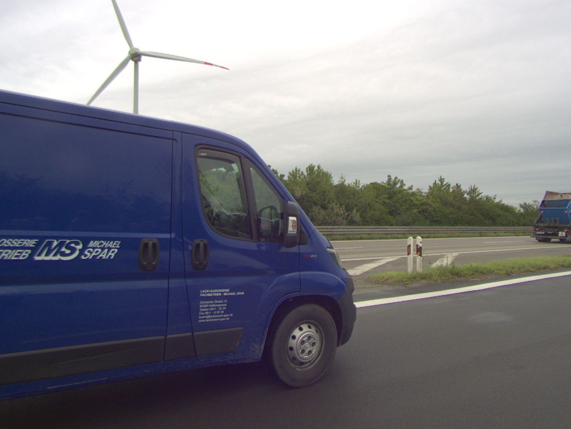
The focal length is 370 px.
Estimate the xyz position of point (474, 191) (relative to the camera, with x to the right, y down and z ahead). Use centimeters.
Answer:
(2399, -282, 4827)

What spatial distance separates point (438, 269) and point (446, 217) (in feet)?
99.5

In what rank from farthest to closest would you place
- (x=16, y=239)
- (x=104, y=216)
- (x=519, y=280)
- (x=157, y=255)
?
(x=519, y=280), (x=157, y=255), (x=104, y=216), (x=16, y=239)

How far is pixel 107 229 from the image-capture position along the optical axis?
2504 mm

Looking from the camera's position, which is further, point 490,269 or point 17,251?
point 490,269

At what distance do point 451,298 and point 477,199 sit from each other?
46.1 metres

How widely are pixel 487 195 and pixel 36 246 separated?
55046 millimetres

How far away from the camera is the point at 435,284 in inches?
327

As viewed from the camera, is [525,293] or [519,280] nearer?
[525,293]

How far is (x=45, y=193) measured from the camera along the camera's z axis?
2246 millimetres

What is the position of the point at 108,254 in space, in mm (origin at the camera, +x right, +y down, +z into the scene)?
(-1201, 261, 2478)

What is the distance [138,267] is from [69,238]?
490mm

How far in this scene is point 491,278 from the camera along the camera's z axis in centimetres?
936

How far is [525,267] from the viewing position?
37.9 feet

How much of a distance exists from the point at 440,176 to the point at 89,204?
47452 millimetres

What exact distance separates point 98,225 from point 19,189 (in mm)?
491

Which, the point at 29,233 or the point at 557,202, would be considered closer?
the point at 29,233

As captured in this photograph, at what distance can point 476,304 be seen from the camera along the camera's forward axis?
21.9ft

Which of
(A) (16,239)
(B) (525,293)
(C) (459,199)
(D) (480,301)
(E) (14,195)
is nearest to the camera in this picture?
(E) (14,195)

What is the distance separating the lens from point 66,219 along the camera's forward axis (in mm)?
2282

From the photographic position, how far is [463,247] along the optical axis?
1932 centimetres

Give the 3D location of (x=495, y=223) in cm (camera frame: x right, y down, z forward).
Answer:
(2411, 98, 4368)

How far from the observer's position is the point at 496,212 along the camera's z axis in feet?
147
